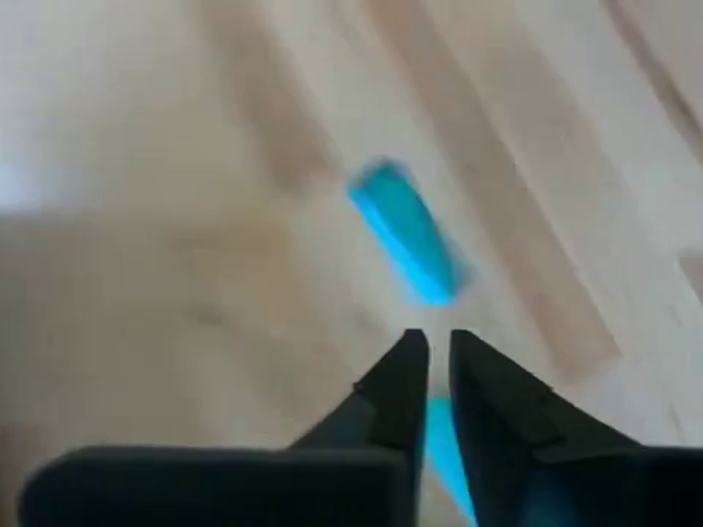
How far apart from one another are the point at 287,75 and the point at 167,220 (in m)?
0.115

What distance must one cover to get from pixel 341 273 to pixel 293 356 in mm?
54

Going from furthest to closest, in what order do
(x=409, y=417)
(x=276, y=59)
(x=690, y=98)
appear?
(x=276, y=59) > (x=690, y=98) > (x=409, y=417)

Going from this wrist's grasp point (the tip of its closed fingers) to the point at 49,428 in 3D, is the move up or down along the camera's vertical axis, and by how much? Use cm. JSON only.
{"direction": "down", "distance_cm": 8.5}

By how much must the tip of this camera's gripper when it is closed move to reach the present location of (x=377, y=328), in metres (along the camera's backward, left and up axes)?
(-0.148, 0.005, -0.015)

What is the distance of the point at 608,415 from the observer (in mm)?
219

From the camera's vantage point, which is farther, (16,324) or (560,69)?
(16,324)

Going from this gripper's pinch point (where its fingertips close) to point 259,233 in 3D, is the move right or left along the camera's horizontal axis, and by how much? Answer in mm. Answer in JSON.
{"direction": "left", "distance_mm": 72}

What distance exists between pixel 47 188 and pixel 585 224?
1.108 feet

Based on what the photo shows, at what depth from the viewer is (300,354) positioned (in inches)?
10.57

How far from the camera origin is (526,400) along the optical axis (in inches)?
2.69

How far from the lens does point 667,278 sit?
8.54 inches

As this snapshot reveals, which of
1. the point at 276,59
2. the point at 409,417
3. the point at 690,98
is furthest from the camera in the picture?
the point at 276,59

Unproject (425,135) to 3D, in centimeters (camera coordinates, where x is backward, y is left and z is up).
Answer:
(-25.8, -4.1, 7.0)

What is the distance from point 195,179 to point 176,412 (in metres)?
0.140

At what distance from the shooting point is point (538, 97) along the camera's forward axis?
242mm

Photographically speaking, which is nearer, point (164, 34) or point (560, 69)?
point (560, 69)

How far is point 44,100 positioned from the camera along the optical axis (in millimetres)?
340

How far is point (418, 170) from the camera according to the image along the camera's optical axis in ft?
0.843

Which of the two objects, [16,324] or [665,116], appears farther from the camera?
[16,324]

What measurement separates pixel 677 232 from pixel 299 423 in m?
0.220

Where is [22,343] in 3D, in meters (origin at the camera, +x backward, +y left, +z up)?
(-0.328, 0.216, -0.053)

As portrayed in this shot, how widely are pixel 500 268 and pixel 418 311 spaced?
48mm

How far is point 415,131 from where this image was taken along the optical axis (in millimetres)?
260

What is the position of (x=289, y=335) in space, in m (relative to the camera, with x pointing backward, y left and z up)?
(-0.272, 0.035, -0.041)

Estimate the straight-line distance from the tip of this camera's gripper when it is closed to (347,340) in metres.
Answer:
0.156

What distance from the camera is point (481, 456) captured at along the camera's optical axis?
71mm
